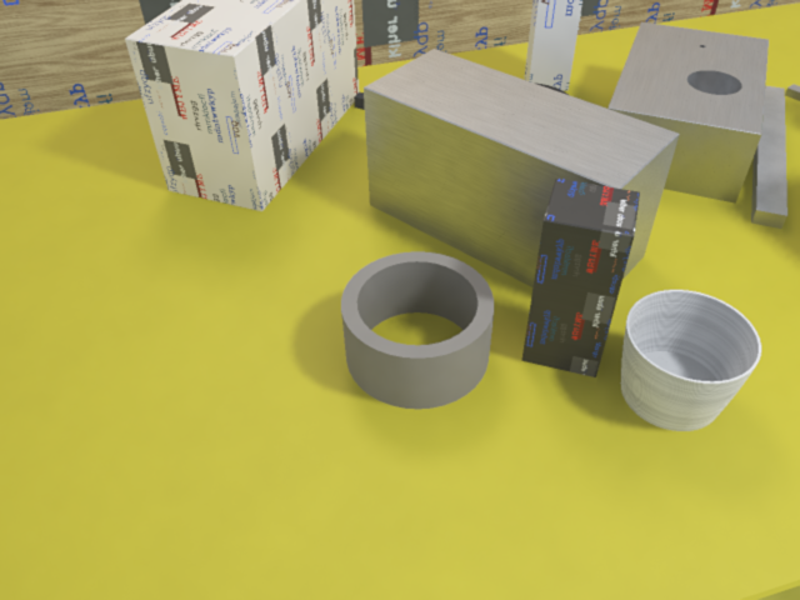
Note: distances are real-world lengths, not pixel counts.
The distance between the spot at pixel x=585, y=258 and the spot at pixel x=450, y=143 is 5.8 in.
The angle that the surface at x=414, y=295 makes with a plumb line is 0°.
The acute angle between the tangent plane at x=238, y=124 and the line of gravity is 0°.
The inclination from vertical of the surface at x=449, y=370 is 0°.
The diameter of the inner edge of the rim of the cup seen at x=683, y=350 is 2.9 in.
